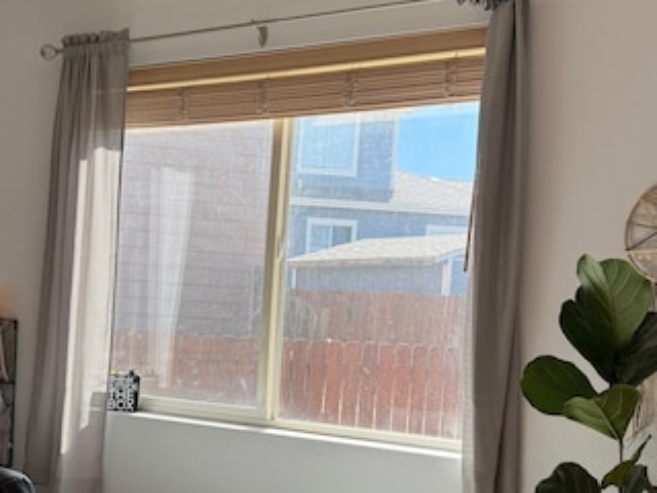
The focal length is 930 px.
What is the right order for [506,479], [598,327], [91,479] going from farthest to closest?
1. [91,479]
2. [506,479]
3. [598,327]

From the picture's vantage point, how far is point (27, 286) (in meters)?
3.22

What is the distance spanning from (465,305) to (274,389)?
67 centimetres

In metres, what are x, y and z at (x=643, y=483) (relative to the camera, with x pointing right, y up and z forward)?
(0.63, -0.48, 1.94)

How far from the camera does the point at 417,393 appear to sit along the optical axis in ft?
8.78

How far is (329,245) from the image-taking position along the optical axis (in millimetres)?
2842

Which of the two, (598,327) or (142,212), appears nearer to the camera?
(598,327)

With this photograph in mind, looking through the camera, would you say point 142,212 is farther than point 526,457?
Yes

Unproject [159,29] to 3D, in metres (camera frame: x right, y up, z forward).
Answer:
(-0.56, 0.71, 3.09)

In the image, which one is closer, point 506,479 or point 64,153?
point 506,479

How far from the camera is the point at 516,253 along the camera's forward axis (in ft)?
8.12

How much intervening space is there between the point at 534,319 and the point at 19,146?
192cm

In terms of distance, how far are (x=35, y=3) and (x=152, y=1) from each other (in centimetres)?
52

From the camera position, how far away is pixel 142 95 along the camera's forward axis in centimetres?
313

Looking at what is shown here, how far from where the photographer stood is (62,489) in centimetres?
290

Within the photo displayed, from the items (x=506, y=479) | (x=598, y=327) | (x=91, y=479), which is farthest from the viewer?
(x=91, y=479)

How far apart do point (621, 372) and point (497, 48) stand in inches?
37.5

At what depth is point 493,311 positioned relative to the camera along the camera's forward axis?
97.6 inches

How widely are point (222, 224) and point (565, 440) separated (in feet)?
4.10

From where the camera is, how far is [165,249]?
3083 mm

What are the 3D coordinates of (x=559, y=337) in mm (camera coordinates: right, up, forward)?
(584, -237, 2452)

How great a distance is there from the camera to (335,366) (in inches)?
110

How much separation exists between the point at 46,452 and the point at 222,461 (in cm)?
65
